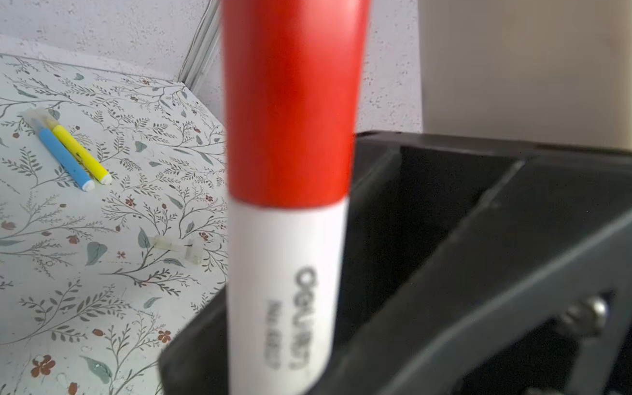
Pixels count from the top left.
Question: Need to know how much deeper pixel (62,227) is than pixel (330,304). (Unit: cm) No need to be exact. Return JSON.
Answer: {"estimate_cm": 27}

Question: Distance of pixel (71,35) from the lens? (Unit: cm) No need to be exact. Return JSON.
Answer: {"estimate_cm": 55}

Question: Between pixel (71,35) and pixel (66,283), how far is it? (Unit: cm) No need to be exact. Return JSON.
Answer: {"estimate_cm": 48}

